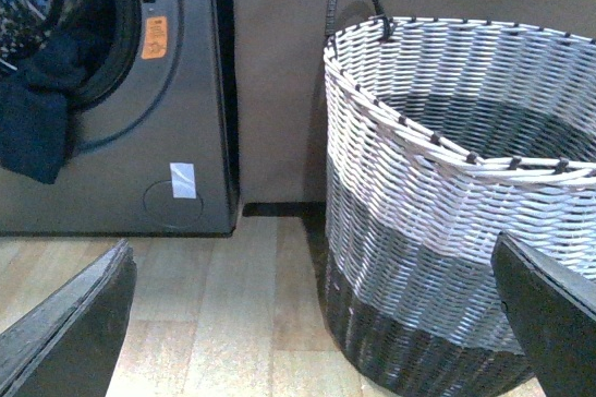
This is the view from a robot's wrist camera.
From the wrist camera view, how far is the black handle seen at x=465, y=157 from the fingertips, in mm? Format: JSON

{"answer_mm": 305}

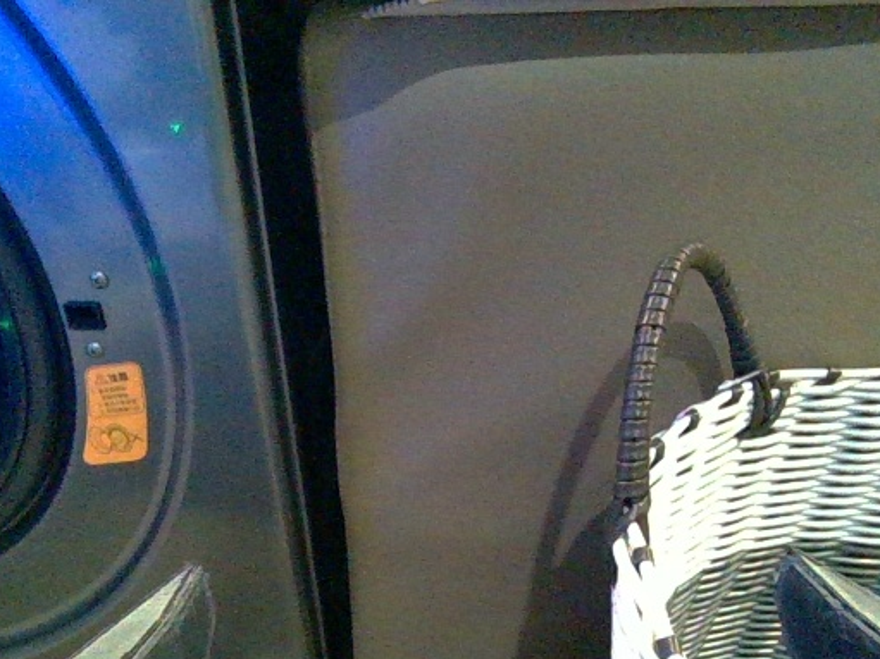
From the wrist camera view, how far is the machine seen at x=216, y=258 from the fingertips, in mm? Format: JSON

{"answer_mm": 262}

